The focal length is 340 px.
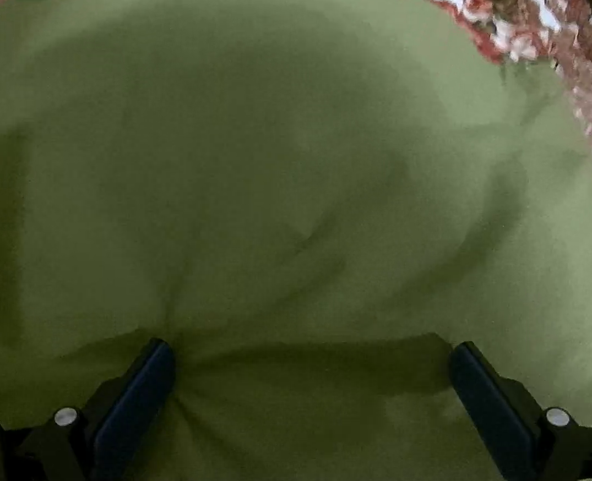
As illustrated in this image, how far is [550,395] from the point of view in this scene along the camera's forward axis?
4.38 inches

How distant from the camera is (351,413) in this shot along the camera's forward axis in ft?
0.344

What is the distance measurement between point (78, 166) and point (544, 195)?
245 millimetres

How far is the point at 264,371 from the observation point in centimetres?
10.8

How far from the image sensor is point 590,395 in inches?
4.36

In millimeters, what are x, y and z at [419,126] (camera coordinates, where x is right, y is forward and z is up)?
(63, 162, 60)

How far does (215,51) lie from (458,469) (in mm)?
216

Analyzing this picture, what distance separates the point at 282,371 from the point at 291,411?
0.56 inches

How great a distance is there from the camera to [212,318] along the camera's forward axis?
11.0 cm

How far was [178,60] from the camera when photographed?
0.472ft

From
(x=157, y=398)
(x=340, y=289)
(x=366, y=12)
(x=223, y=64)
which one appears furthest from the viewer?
(x=366, y=12)

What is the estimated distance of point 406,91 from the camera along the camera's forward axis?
169 mm

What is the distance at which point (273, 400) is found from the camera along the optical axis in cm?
10.4

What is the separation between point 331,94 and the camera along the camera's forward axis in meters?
0.152

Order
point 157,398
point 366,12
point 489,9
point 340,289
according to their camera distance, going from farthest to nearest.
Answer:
point 489,9 > point 366,12 > point 340,289 > point 157,398

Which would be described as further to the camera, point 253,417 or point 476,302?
point 476,302

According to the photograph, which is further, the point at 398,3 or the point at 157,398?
the point at 398,3

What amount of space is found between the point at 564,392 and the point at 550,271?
0.207 ft

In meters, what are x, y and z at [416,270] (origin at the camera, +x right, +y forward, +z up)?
(0.047, 0.127, -0.012)

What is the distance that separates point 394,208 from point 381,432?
0.089 m

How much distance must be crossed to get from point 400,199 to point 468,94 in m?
0.120

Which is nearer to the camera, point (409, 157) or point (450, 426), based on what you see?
point (450, 426)

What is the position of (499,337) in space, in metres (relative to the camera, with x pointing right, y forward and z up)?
(0.086, 0.121, -0.040)
